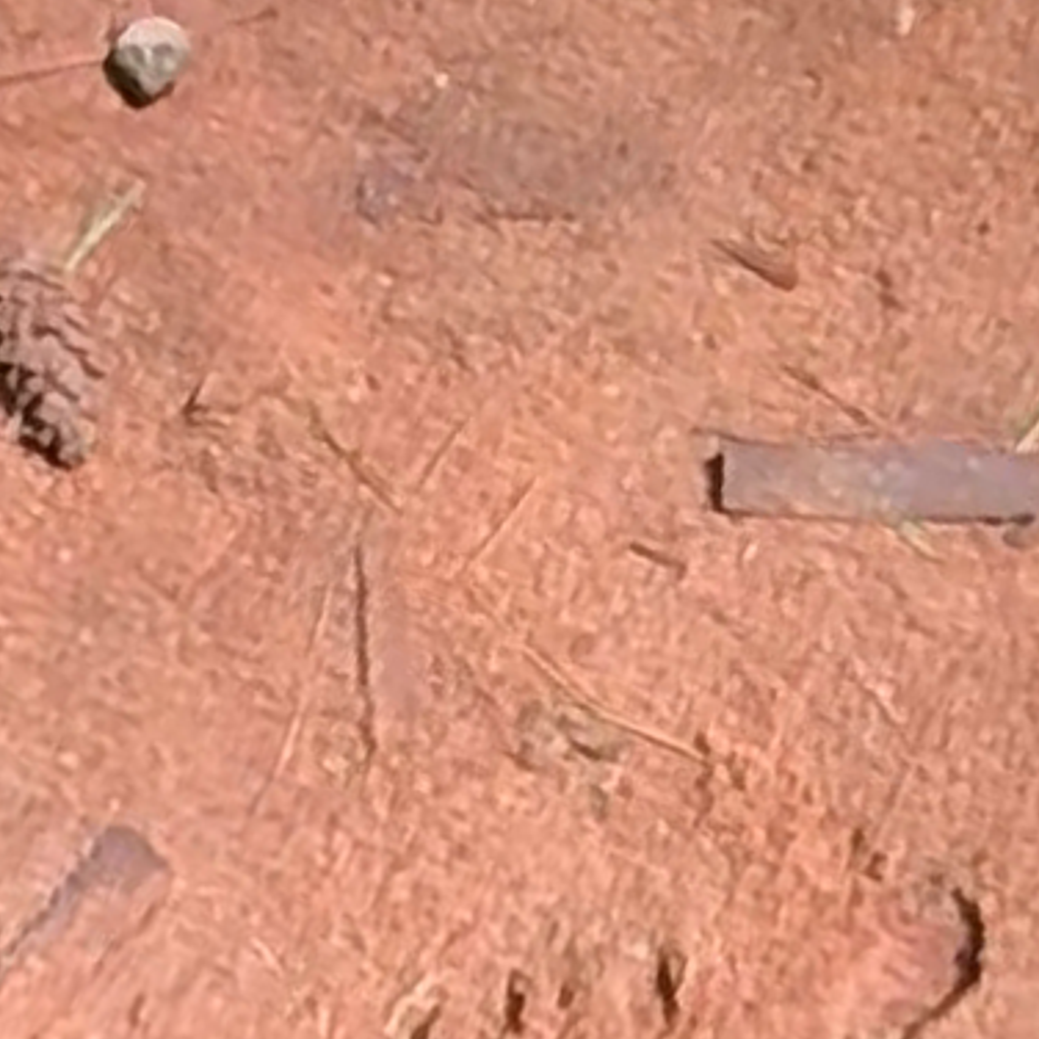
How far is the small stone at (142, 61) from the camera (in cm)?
56.0
